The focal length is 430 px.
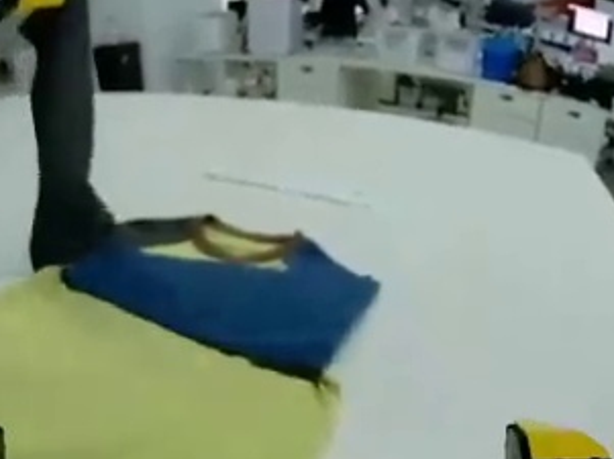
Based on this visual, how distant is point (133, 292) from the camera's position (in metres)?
0.403

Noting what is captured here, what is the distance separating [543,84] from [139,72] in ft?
8.569

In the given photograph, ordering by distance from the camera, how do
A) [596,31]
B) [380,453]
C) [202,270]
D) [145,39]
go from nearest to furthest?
[380,453] → [202,270] → [145,39] → [596,31]

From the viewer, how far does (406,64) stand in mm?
2338

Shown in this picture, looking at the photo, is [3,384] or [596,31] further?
[596,31]

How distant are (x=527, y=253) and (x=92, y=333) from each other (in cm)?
51.4

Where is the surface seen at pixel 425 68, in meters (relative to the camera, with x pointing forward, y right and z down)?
(2.294, 0.692, -0.914)

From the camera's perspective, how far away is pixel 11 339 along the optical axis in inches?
12.78

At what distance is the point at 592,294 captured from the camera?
435mm

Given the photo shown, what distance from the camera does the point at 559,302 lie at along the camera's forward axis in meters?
0.421

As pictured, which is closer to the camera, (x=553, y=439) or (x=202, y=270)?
(x=553, y=439)

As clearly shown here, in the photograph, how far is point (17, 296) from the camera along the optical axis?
1.234 feet

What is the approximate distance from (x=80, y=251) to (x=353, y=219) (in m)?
0.349

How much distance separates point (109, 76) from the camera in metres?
2.618

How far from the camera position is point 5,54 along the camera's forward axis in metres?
4.633

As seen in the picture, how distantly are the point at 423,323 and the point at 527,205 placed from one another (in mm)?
391

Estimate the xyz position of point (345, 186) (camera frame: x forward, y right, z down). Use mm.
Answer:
(679, 61, -67)

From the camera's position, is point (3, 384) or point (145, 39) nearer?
point (3, 384)

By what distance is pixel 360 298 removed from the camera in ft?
1.350

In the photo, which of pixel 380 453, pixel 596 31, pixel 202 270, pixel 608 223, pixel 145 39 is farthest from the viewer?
pixel 596 31

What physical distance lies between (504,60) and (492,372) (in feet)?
7.701

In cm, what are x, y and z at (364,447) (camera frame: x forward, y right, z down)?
(27.0, 4.3, 14.9)

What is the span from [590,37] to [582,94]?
2814 mm
